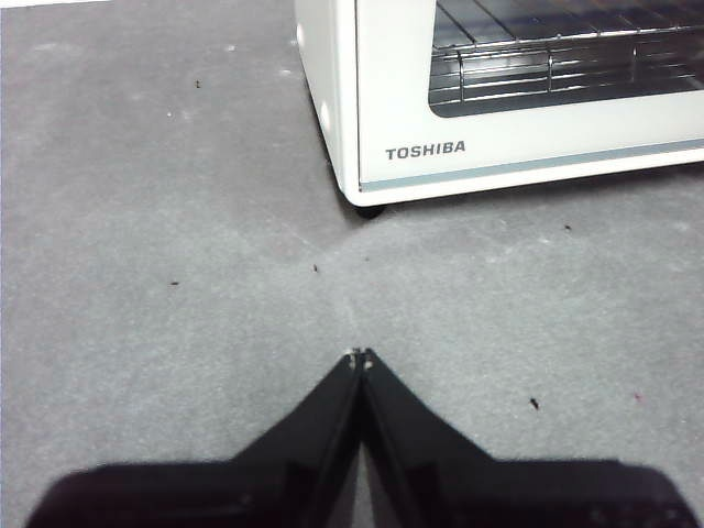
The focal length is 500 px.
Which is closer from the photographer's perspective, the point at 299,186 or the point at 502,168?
the point at 502,168

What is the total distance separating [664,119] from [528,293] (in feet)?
0.39

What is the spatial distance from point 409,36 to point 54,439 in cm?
21.5

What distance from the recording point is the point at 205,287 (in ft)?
0.83

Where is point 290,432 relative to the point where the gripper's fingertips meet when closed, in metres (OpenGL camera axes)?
(-0.013, 0.000, 0.036)

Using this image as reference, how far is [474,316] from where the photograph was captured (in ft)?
0.78

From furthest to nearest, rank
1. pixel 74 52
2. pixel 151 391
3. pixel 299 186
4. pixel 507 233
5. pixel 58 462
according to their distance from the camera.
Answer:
pixel 74 52, pixel 299 186, pixel 507 233, pixel 151 391, pixel 58 462

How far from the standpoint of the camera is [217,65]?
44.9 cm

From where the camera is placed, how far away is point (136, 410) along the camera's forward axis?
0.20 metres

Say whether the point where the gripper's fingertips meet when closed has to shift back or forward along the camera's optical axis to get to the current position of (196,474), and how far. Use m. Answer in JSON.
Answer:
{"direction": "back", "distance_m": 0.068}

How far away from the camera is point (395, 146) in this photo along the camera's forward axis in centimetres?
24.3

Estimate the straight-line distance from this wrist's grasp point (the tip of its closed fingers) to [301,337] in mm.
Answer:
111

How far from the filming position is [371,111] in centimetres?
22.7

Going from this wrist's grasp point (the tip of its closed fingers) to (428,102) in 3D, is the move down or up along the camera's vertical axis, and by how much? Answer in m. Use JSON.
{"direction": "up", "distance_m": 0.105}

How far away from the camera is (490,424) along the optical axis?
0.20m

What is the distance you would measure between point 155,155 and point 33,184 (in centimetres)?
7.5

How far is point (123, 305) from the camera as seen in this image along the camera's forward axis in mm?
245

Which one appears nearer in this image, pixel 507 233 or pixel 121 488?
pixel 121 488

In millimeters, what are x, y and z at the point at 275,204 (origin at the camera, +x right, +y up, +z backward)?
(-51, 37, -302)

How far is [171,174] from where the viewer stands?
1.067 feet

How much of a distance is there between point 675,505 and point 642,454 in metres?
0.16

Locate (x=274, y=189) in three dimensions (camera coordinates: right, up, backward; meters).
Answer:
(-0.054, 0.047, -0.312)

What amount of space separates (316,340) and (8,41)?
50.0 cm

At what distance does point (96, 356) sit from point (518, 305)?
7.73 inches

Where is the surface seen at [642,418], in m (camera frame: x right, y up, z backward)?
(0.112, -0.061, -0.200)

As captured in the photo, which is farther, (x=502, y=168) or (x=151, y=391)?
(x=502, y=168)

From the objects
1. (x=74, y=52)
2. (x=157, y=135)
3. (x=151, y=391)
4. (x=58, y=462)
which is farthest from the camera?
(x=74, y=52)
